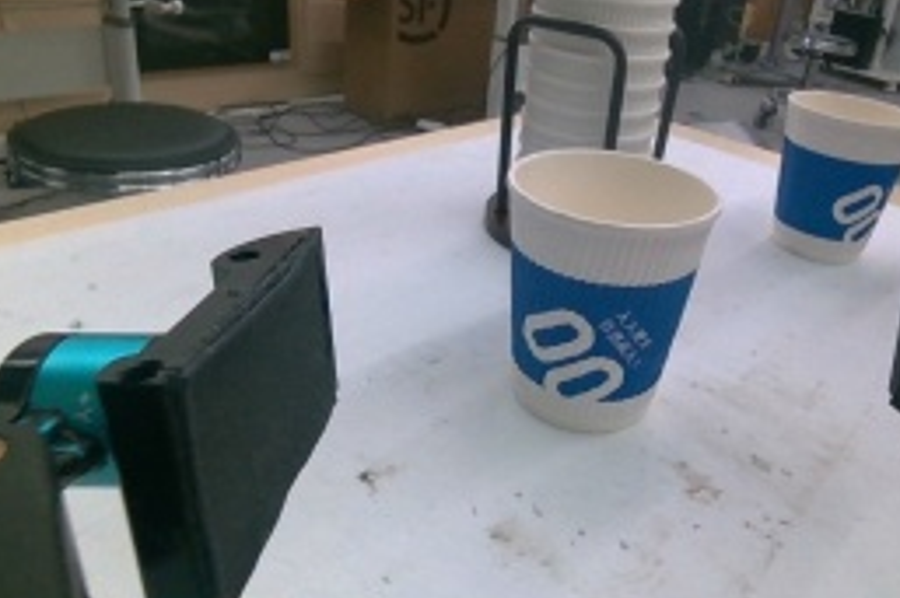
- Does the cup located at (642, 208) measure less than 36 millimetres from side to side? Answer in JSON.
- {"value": false}
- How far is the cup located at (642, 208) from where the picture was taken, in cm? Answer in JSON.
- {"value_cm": 30.2}
